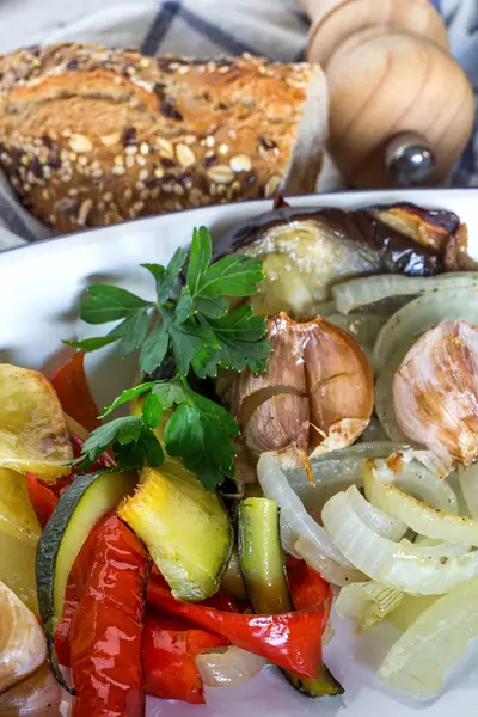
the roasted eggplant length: 8.4cm.
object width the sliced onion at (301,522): 1.1cm.
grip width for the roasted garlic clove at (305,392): 4.8cm.
